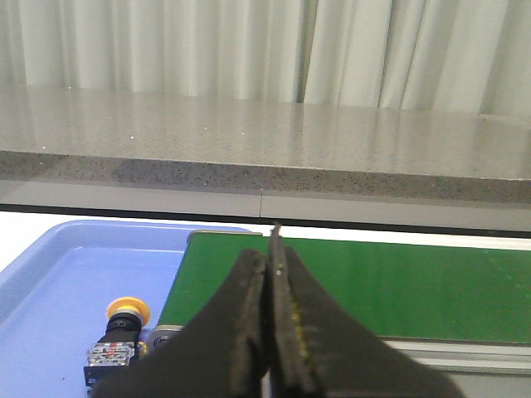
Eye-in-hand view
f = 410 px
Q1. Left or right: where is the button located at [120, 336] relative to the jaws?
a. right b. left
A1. b

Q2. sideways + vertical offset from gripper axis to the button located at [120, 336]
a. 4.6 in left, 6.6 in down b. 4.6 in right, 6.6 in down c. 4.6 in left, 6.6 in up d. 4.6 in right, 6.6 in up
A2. a

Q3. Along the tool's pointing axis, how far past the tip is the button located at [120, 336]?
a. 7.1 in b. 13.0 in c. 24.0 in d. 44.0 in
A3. a

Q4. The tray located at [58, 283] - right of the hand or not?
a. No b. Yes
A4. a

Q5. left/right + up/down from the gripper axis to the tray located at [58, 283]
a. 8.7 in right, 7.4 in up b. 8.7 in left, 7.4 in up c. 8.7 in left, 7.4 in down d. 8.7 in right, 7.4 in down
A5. c

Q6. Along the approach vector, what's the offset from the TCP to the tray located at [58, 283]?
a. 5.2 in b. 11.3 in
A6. b

